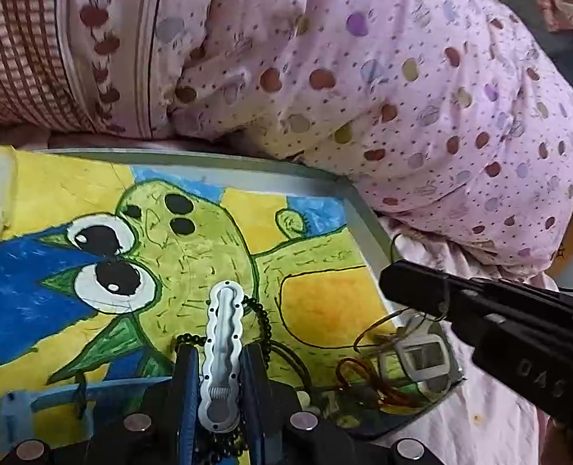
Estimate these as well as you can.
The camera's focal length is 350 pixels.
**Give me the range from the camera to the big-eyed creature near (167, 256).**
about 9.6 in

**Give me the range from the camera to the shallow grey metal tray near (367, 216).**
about 13.9 in

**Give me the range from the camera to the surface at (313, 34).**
about 9.0 in

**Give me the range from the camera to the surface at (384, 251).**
about 13.1 in

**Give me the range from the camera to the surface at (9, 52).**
about 6.4 in

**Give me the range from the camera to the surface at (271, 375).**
about 8.4 in

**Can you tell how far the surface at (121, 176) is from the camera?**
about 10.1 in

